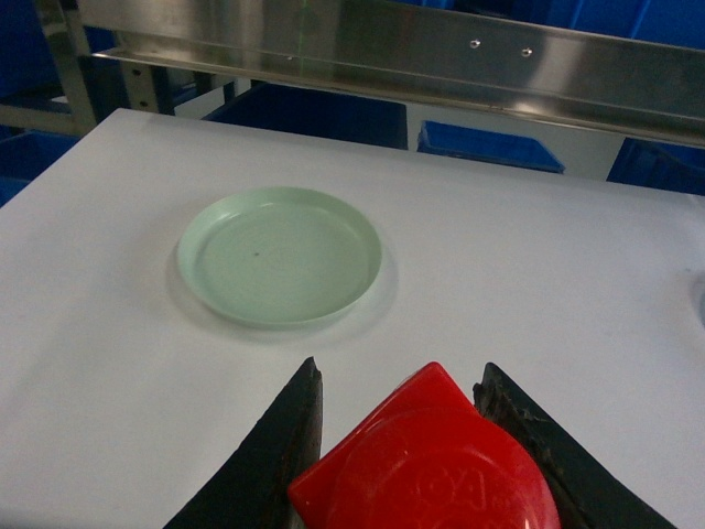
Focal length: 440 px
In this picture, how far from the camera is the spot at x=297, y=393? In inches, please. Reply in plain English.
In this image, the depth of the spot at x=297, y=393 is roughly 3.2 inches.
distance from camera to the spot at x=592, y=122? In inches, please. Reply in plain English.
The spot at x=592, y=122 sits 21.3 inches from the camera.
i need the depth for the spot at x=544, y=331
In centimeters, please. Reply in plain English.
The spot at x=544, y=331 appears at a camera distance of 40.5 centimeters.
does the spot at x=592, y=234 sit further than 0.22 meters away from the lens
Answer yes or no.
Yes.
